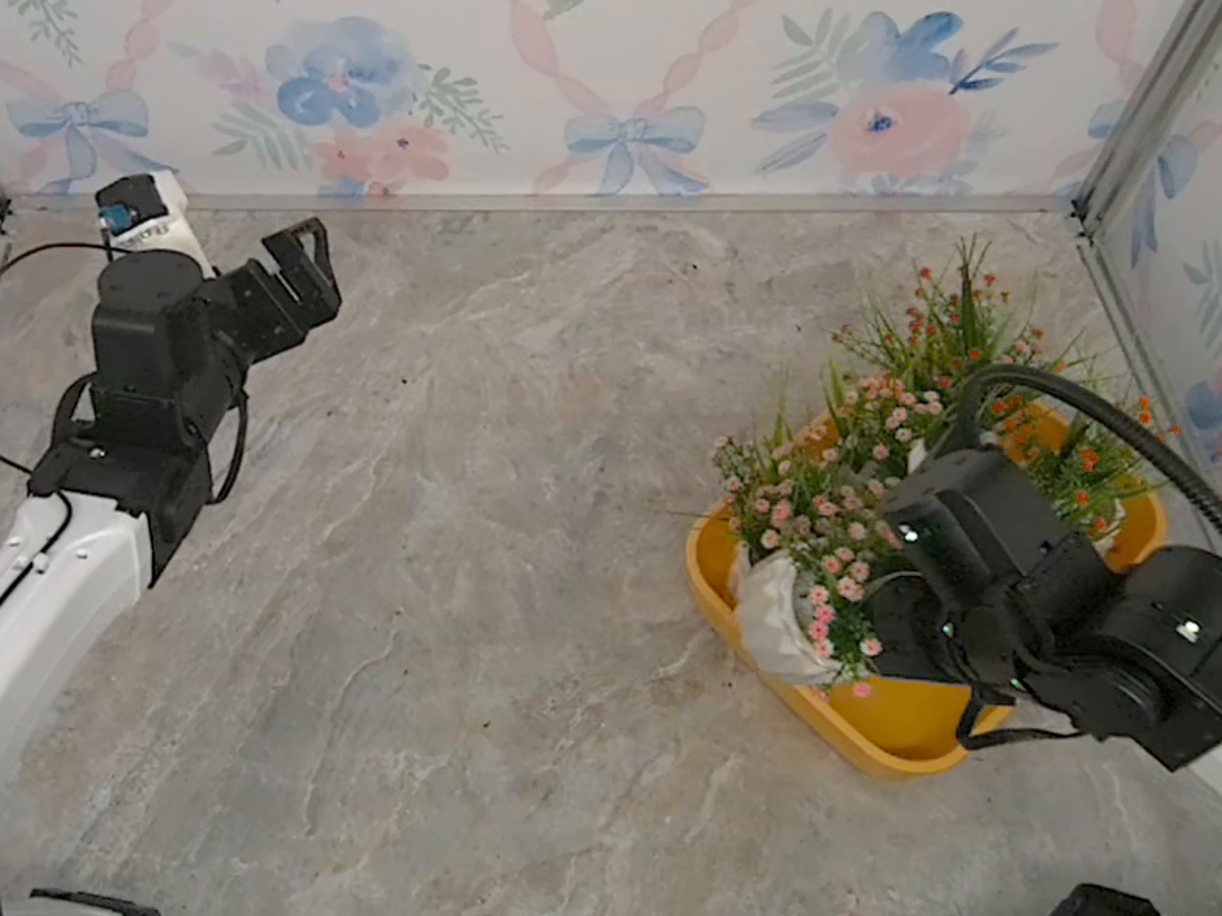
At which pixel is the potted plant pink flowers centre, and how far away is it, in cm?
(836, 455), 83.9 cm
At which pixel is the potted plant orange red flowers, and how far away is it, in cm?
(1097, 482), 87.4 cm
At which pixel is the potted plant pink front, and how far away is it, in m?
(798, 584), 0.728 m
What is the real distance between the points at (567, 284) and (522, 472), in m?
0.227
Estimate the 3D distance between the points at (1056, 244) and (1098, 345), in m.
0.132
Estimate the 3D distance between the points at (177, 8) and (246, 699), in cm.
62.0
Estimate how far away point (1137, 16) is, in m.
1.088
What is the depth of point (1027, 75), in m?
1.144
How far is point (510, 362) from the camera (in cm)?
110.2
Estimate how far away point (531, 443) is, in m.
1.044
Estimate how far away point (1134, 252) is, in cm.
122.2
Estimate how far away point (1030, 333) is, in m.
0.921
